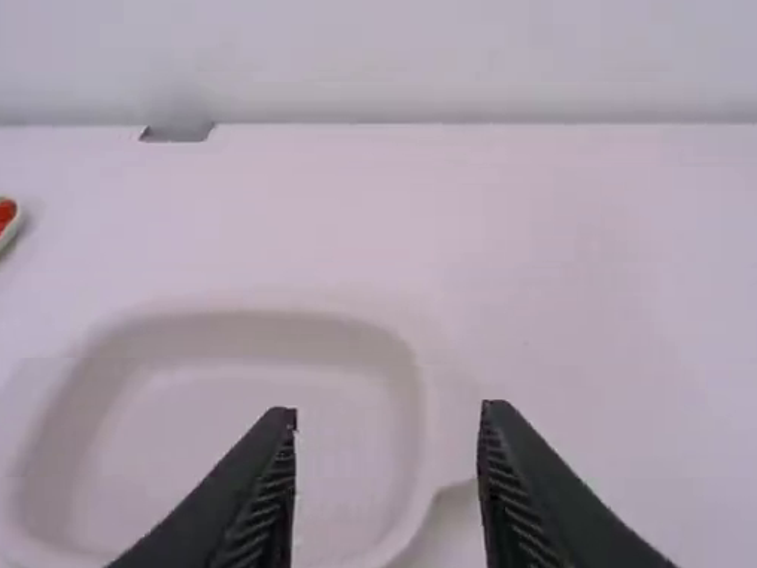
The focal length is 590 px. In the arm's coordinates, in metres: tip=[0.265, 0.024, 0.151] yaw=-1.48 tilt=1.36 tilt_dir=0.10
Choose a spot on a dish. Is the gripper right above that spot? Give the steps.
Dish: pixel (209, 430)
Where the gripper would land: below the picture
Offset right in the picture ≈ -0.102 m
Offset up in the picture ≈ 0.120 m
Picture right, in the arm's axes = (cos(yaw), sin(yaw)) = (cos(-1.48), sin(-1.48)) = (0.091, -0.996)
Picture up, in the arm's axes = (-sin(yaw), cos(yaw)) = (0.996, 0.091)
Move = offset right × picture right + offset up × picture up = -0.102 × (0.091, -0.996) + 0.120 × (0.996, 0.091) = (0.110, 0.113) m
Target = tip + move = (0.265, 0.024) + (0.110, 0.113) = (0.375, 0.137) m
Distance to move = √(0.110² + 0.113²) = 0.158 m
Lined up (within 0.02 m)? 0.158 ≥ 0.02, so no
